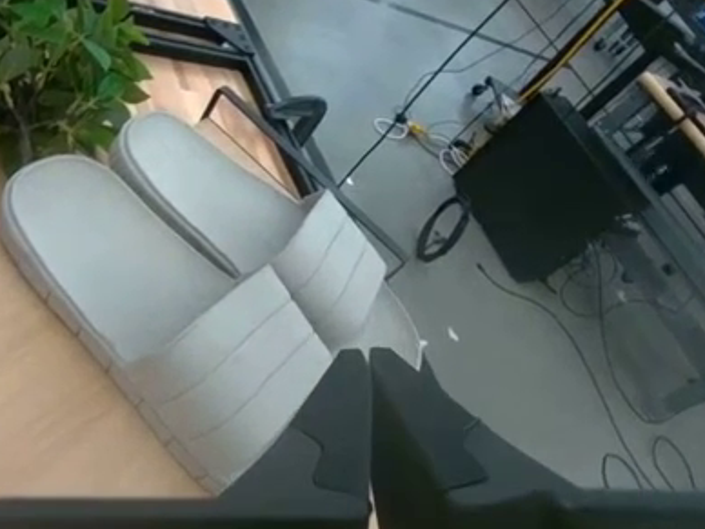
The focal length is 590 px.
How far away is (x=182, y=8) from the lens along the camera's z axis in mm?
799

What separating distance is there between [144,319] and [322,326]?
103mm

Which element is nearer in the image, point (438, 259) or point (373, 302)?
point (373, 302)

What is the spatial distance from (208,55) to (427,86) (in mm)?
2516

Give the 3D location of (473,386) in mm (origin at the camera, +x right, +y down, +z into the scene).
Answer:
(403, 410, 2005)

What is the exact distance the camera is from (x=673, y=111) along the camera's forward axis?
7.541 feet

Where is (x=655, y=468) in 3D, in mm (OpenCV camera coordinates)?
(1180, 798, 2359)

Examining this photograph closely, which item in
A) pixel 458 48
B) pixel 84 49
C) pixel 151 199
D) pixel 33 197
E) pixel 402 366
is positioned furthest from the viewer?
pixel 458 48

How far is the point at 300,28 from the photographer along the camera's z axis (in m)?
2.724

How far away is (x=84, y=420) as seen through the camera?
0.954ft

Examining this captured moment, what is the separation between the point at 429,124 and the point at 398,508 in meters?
2.924

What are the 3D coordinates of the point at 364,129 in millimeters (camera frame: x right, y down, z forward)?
(45, -574, 2514)

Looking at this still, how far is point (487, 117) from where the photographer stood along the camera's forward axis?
298.9cm

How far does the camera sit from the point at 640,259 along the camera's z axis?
2954mm

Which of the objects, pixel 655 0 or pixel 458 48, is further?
pixel 458 48

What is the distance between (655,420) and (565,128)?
1292 millimetres

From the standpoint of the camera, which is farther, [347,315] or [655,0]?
[655,0]

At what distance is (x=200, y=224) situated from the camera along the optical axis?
37.3 cm

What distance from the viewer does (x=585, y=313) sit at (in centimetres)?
271.9

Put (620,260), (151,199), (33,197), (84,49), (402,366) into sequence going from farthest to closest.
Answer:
(620,260), (84,49), (151,199), (33,197), (402,366)

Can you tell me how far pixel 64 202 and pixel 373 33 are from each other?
3.072 meters

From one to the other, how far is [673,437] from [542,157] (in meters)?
1.328

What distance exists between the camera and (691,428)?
8.844 feet
